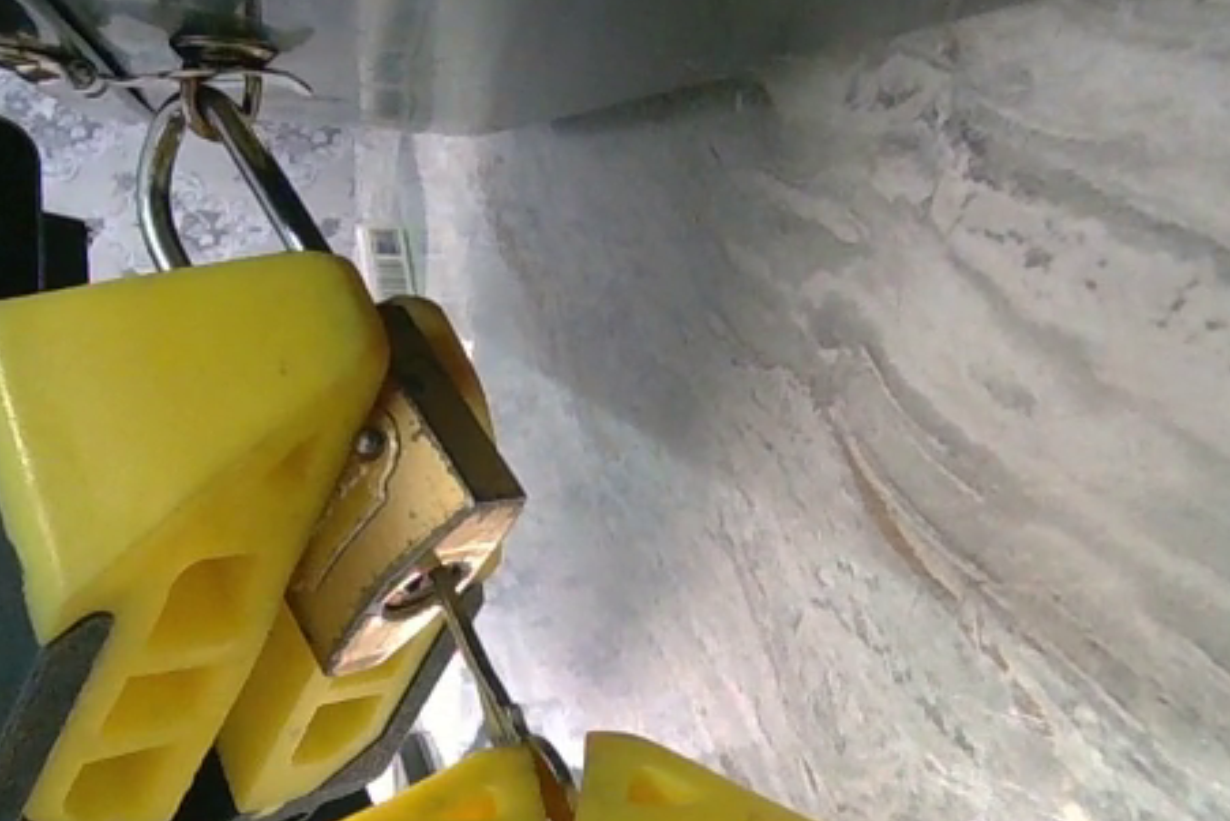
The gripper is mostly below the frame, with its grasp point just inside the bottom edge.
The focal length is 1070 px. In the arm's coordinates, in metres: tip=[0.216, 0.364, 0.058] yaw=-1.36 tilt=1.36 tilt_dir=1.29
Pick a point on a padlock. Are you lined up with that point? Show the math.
Padlock: at (399, 495)
Going straight down, the gripper lands at: (958, 760)
Offset right in the picture ≈ -0.009 m
Offset up in the picture ≈ 0.026 m
Picture right, in the arm's axes = (cos(yaw), sin(yaw)) = (cos(-1.36), sin(-1.36)) = (0.209, -0.978)
Picture up, in the arm's axes = (-sin(yaw), cos(yaw)) = (0.978, 0.209)
Move = offset right · picture right + offset up · picture up = -0.009 · (0.209, -0.978) + 0.026 · (0.978, 0.209) = (0.024, 0.014) m
New position = tip + move = (0.216, 0.364) + (0.024, 0.014) = (0.240, 0.378) m
Length of the move = √(0.024² + 0.014²) = 0.028 m
Lined up (within 0.02 m)? 0.028 ≥ 0.02, so no
